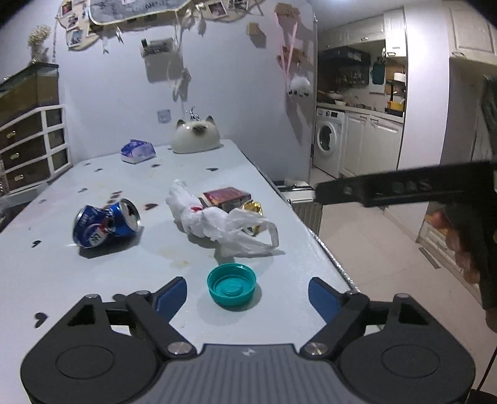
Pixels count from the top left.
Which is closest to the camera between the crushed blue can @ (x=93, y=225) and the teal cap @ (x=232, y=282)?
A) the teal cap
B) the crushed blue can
A
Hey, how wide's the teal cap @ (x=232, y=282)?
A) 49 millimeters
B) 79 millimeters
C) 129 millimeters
A
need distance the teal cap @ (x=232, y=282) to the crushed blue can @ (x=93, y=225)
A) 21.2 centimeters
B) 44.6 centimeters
A
